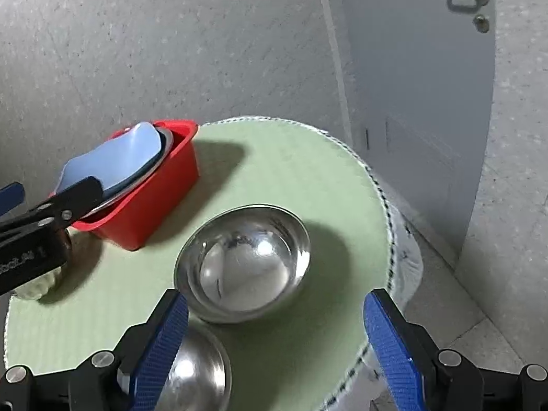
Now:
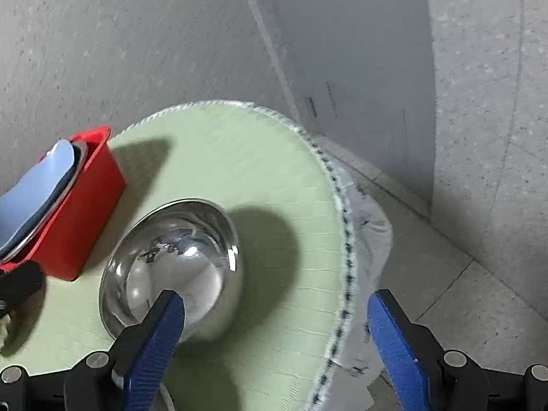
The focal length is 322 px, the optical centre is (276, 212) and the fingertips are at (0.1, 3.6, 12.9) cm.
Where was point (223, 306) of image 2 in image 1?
[284, 298]
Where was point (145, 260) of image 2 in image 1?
[223, 247]
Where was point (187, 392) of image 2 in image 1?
[236, 363]
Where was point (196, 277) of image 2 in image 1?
[266, 271]
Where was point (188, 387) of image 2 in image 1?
[238, 358]
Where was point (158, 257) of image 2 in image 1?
[235, 247]
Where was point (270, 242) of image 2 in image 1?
[329, 257]
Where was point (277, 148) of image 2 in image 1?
[346, 178]
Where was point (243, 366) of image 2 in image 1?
[287, 351]
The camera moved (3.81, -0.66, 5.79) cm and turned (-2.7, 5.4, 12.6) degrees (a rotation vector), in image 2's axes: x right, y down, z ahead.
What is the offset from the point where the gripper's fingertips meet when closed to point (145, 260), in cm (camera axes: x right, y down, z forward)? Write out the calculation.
In image 1: (223, 247)
Lens distortion: too large to triangulate
Estimated depth: about 28.1 cm
Right of the camera: about -12.2 cm
Down from the camera: about 4.5 cm
From the fingertips = (right, down, depth) - fingertips = (-12.2, 4.5, 28.1) - (0.1, 3.6, 12.9) = (-12.3, 0.9, 15.2) cm
Between the fingers? no
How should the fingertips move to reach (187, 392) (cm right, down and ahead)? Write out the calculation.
In image 1: (236, 363)
Lens distortion: too large to triangulate
Estimated depth: about 23.6 cm
Right of the camera: about -7.6 cm
Down from the camera: about 15.3 cm
From the fingertips = (right, down, depth) - fingertips = (-7.6, 15.3, 23.6) - (0.1, 3.6, 12.9) = (-7.7, 11.7, 10.7) cm
Between the fingers? no
